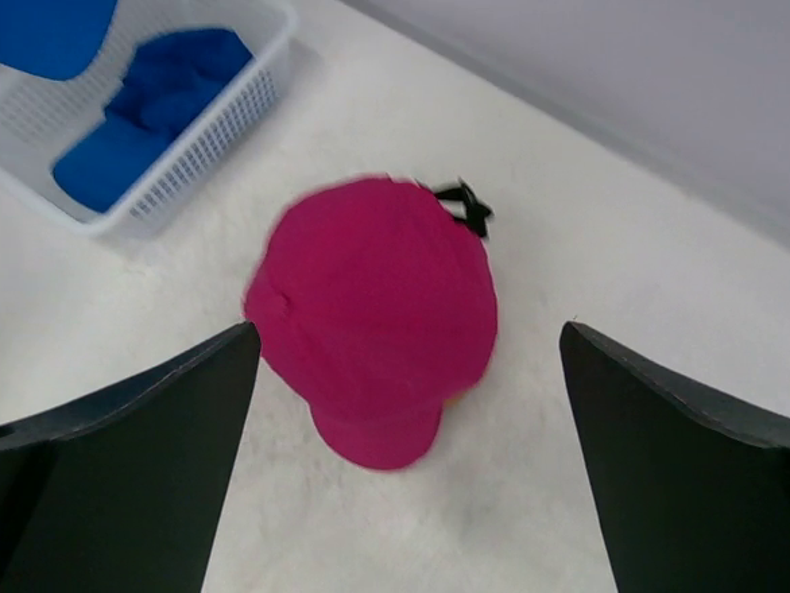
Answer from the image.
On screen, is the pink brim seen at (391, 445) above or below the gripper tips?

Below.

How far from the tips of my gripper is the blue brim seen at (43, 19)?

~440 mm.

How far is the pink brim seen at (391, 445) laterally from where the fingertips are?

Left 16 mm.

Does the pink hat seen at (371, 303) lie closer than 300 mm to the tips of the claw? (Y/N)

Y.

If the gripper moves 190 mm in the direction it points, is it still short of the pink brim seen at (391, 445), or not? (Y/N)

N.

